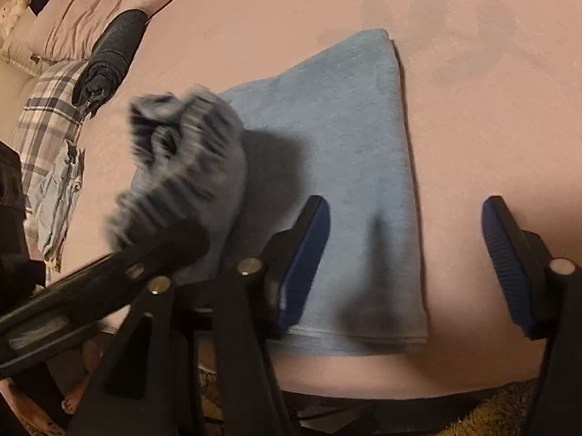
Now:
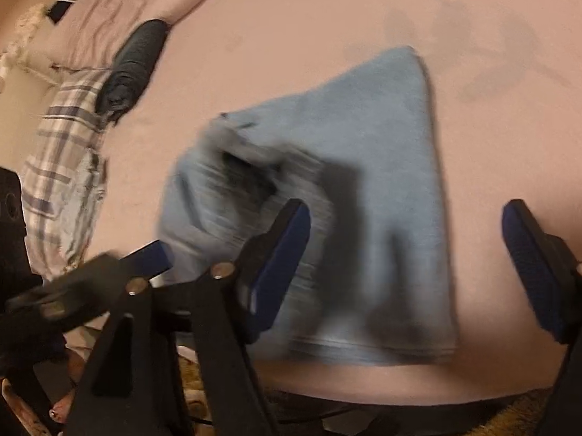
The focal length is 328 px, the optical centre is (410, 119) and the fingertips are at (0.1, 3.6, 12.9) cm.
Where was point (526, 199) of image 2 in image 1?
[502, 192]
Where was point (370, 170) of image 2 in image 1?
[341, 151]
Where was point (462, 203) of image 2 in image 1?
[433, 185]
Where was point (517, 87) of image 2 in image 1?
[492, 70]
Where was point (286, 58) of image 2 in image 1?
[262, 44]
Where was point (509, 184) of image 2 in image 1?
[480, 167]
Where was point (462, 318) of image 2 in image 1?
[432, 305]
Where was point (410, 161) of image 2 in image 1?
[381, 142]
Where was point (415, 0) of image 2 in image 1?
out of view
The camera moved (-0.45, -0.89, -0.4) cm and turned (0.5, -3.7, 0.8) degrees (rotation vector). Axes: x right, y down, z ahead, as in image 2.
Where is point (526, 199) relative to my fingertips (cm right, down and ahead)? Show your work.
Same point in image 1: (502, 192)
Lens distortion: too large to triangulate
Depth ≈ 15.1 cm
Right of the camera ≈ 5.7 cm
Down from the camera ≈ 3.9 cm
From the fingertips = (right, down, depth) - fingertips = (5.7, 3.9, 15.1) - (0.1, 3.6, 12.9) = (5.6, 0.3, 2.2) cm
Is that point where the fingertips would close? no
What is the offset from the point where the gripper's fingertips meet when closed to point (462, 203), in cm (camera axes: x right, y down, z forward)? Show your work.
Same point in image 1: (433, 185)
Lens distortion: too large to triangulate
Depth ≈ 16.5 cm
Right of the camera ≈ 2.7 cm
Down from the camera ≈ 4.4 cm
From the fingertips = (right, down, depth) - fingertips = (2.7, 4.4, 16.5) - (0.1, 3.6, 12.9) = (2.6, 0.8, 3.6) cm
Is that point where the fingertips would close? no
